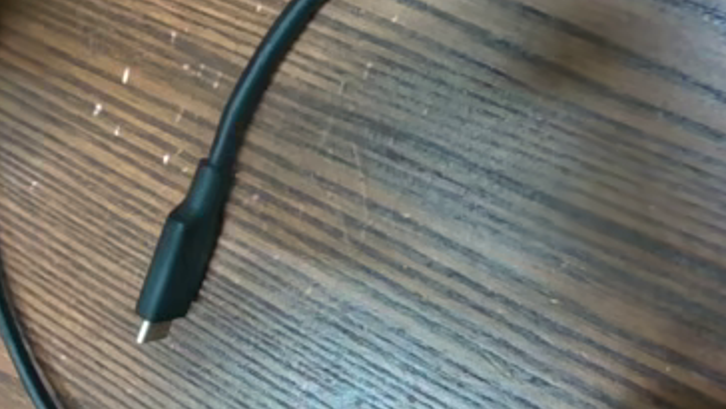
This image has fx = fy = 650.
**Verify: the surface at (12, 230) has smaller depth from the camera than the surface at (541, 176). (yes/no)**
No

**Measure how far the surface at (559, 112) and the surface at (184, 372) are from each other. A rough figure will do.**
It comes to 9 cm.

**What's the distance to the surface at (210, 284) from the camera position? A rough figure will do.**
Roughly 14 cm from the viewpoint.

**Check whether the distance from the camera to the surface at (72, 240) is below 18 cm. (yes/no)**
Yes

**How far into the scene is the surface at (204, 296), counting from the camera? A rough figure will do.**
I'd estimate 14 cm.

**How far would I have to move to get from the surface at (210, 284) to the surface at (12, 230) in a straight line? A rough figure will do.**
That's roughly 6 cm.

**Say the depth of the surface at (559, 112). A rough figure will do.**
Depth: 11 cm.

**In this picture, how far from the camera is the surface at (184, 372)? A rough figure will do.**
Approximately 14 cm.

